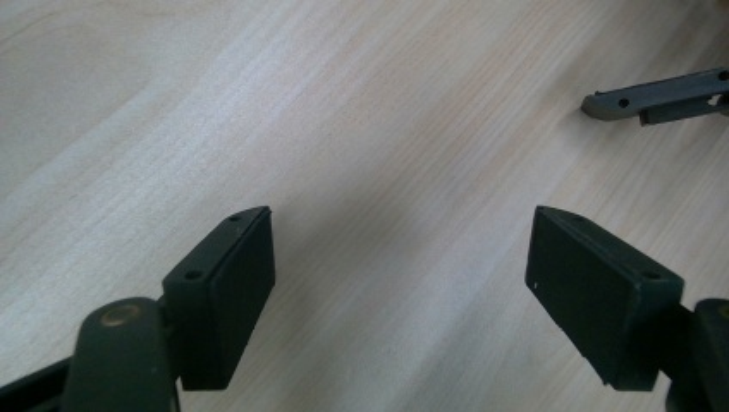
Order point x=138, y=376 and point x=356, y=55 by distance to the camera: which is closest?

point x=138, y=376

Depth check: which is nearer the camera, point x=533, y=342 or point x=212, y=169?

point x=212, y=169

Point x=109, y=131 and point x=442, y=364: which of them is farther from the lens?

point x=442, y=364

How far is point x=458, y=335 from where the picture was taken?

13 cm

